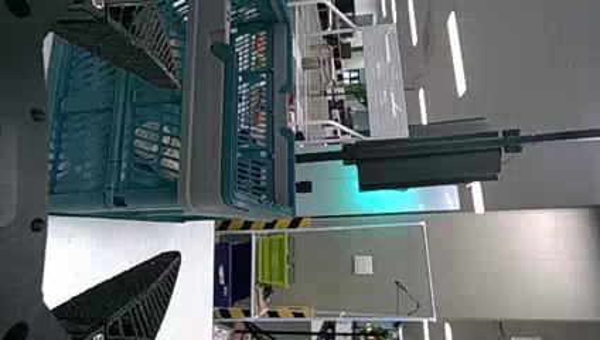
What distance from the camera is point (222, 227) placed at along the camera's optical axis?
2467 millimetres

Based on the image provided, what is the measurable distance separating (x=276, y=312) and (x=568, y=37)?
112.42 inches

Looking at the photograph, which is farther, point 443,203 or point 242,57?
point 443,203

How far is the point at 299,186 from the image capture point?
1874 millimetres

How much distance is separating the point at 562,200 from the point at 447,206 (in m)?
0.937

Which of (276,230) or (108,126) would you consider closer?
(108,126)

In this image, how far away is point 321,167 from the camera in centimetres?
239.4

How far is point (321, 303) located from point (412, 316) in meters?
0.623

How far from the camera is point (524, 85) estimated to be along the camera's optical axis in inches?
106.07

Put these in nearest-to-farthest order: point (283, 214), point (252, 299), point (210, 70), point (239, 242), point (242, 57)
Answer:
point (210, 70), point (283, 214), point (242, 57), point (252, 299), point (239, 242)

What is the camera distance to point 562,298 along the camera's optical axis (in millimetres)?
1917

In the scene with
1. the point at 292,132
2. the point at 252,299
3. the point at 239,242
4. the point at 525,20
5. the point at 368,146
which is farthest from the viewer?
the point at 525,20

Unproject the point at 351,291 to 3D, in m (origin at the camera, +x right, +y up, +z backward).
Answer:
(0.332, -0.864, -2.164)

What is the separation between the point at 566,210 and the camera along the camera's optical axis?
2.026 metres

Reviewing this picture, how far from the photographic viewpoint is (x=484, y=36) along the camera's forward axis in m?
3.412

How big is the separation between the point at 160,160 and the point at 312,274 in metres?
2.078

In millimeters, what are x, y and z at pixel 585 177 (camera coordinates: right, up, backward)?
(1907, -62, -2071)

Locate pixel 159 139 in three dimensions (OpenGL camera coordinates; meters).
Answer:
(-0.164, 0.033, -0.345)

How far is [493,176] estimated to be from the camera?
1.569m

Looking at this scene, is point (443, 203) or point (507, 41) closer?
point (443, 203)

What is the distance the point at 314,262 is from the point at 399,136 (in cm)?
116.4

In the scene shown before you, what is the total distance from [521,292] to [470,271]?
0.318 metres

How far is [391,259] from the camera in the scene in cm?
215.9
